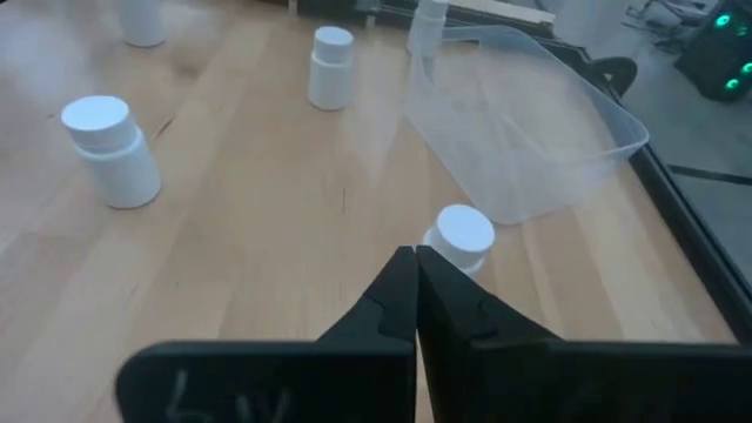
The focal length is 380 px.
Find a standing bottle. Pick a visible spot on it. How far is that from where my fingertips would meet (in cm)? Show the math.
Where the fingertips would meet: at (412, 274), depth ≈ 10.9 cm
Standing bottle: at (458, 236), depth ≈ 22.1 cm
Forward = object depth - fingertip depth = 22.1 - 10.9 = 11.2 cm
Right of the fingertips ≈ 3.8 cm
Down from the fingertips ≈ -0.3 cm
Straight-line distance = sqrt(forward^2 + right^2 + down^2) = sqrt(11.2^2 + 3.8^2 + (-0.3)^2) = 11.8 cm
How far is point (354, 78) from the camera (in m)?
0.433
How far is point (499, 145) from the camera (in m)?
0.398
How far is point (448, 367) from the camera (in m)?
0.070
